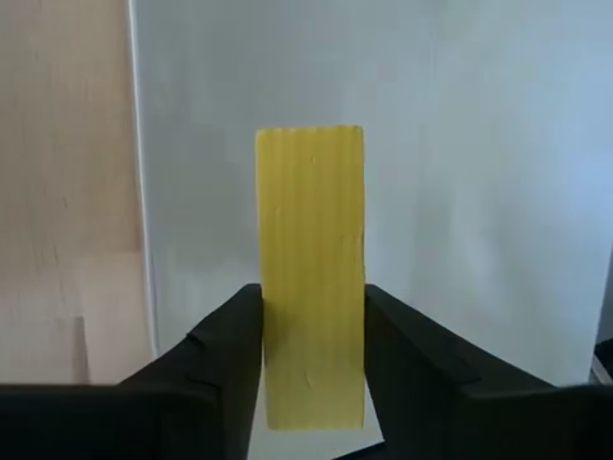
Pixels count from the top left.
Fingertips to the yellow bar at pixel (309, 257), what's the distance (cm)?
2.1 centimetres
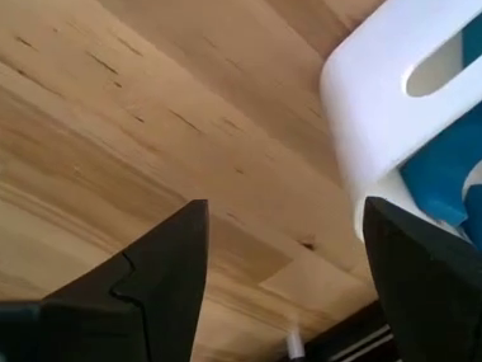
Fingertips to the white bin at pixel (383, 80), what's the distance (cm)?
6.1 centimetres
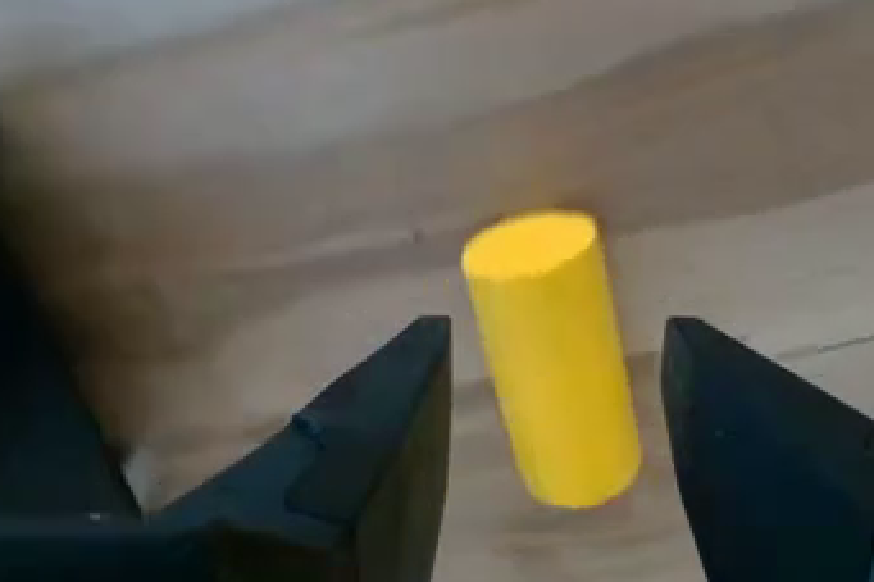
Fingertips to the yellow cylinder block at pixel (552, 357), what's the distance (cm)?
6.9 centimetres
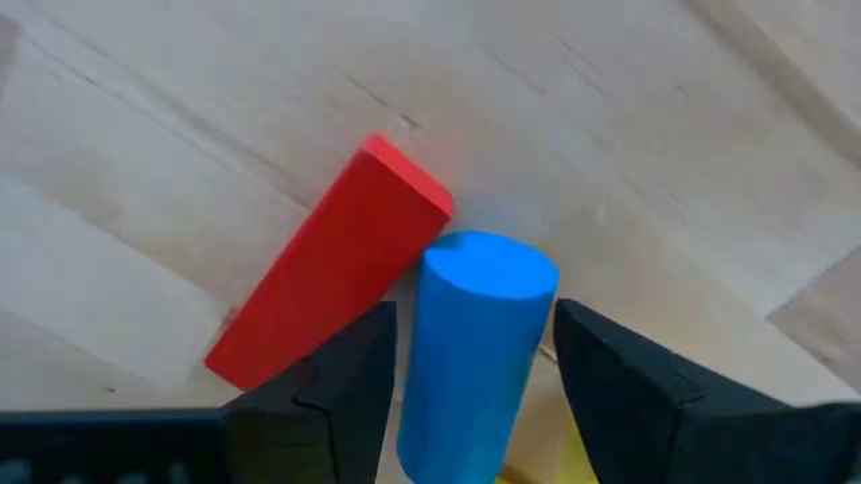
Fingertips to the red block at pixel (323, 291), what's the distance (cm)?
3.9 centimetres
